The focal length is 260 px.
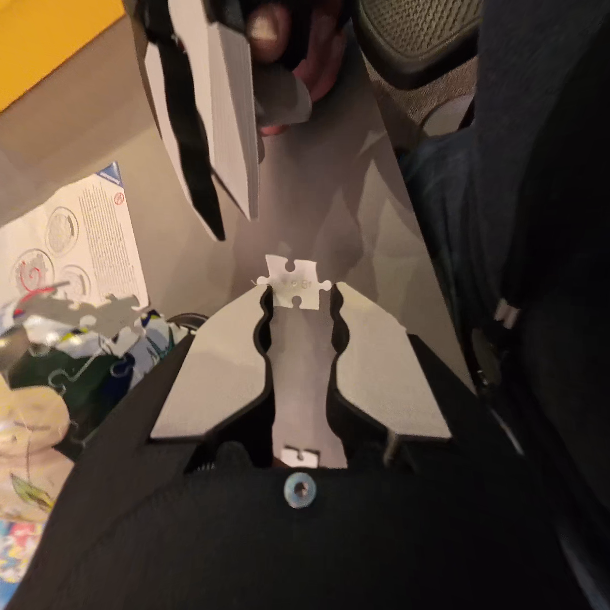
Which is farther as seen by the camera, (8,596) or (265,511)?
(8,596)

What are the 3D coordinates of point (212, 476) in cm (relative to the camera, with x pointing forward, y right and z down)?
(5.0, -1.8, 3.3)

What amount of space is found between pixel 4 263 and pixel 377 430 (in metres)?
0.43

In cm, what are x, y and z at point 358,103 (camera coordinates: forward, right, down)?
(19.8, 3.9, -14.9)

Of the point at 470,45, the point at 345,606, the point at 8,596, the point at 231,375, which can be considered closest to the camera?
the point at 345,606

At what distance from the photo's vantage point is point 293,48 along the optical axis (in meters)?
0.12

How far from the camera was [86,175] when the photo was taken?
0.27m

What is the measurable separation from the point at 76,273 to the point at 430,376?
330 mm

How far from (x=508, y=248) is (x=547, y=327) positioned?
0.04 metres

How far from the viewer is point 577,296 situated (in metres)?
0.09

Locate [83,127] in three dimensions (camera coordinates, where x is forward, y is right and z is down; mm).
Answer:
(271, -229, -181)

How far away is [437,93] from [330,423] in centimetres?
111.9

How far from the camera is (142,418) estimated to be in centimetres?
6.5

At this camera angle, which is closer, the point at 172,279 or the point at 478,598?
the point at 478,598

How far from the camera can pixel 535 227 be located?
0.301 ft

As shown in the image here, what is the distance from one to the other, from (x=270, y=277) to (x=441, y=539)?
0.401ft

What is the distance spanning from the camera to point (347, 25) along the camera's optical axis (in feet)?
0.66

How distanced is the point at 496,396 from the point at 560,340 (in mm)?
78

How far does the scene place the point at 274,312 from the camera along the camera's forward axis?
20.6 centimetres

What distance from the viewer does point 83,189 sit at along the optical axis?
0.27m

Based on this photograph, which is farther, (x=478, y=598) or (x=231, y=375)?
(x=231, y=375)

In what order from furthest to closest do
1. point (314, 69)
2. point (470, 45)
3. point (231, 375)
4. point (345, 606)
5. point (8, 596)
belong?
point (8, 596), point (314, 69), point (470, 45), point (231, 375), point (345, 606)

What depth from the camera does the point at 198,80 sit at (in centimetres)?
10.6
